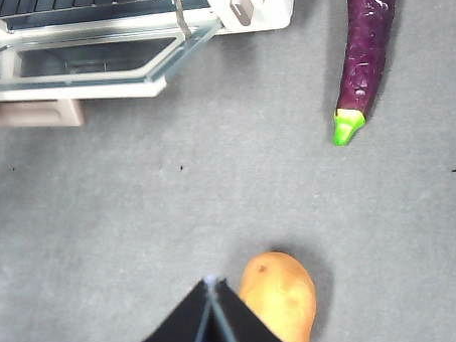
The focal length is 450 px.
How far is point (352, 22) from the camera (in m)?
0.405
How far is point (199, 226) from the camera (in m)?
0.444
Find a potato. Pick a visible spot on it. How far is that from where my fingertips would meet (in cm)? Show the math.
Where the fingertips would meet: pixel (215, 290), depth ≈ 13.4 cm
Potato: pixel (280, 300), depth ≈ 34.6 cm
Forward = object depth − fingertip depth = 34.6 − 13.4 = 21.2 cm
Right of the fingertips ≈ 4.9 cm
Down from the fingertips ≈ 4.8 cm
Straight-line distance = √(forward² + right² + down²) = √(21.2² + 4.9² + 4.8²) = 22.3 cm
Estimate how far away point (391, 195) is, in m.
0.393
